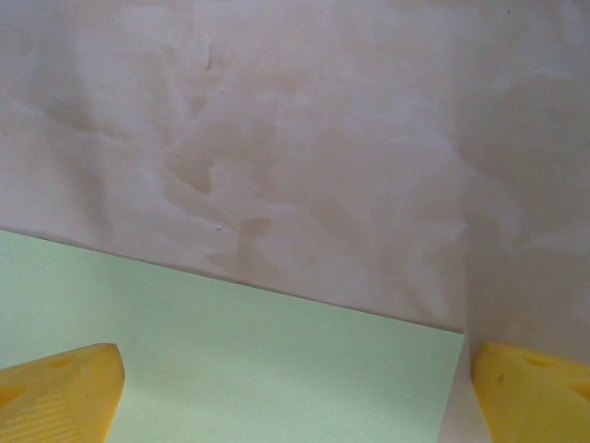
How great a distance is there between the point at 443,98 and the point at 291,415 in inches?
3.63

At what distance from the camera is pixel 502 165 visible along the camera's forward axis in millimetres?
88

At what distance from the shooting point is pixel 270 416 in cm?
10.0

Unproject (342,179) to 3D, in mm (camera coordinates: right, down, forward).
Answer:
(12, -12, 92)

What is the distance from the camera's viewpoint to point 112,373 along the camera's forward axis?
0.294 ft

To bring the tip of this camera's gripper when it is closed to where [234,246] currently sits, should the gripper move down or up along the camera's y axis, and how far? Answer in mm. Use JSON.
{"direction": "up", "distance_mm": 30}

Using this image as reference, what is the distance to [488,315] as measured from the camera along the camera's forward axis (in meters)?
0.092

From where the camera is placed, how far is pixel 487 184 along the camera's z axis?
89 millimetres

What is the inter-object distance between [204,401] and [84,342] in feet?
0.127

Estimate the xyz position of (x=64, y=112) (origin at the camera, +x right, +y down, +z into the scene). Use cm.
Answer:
(-6.3, -3.1, 9.8)

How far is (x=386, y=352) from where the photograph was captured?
0.313 ft

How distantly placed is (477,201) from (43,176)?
0.116 m

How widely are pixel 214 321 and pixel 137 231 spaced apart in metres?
0.032

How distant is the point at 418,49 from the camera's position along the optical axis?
0.288ft

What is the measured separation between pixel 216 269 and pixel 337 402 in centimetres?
4.9

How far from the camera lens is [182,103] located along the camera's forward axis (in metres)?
0.095

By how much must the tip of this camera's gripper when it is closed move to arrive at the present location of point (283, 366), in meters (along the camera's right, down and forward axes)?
(-0.004, 0.003, 0.005)

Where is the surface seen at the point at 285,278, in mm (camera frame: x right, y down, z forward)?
(-3, 14, 96)

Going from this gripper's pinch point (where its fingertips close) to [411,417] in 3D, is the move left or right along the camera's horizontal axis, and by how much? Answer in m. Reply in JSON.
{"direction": "right", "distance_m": 0.031}

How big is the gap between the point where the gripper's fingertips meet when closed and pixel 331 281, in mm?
22

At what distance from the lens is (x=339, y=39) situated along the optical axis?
8.9 cm

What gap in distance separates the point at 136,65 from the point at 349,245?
7.3 centimetres
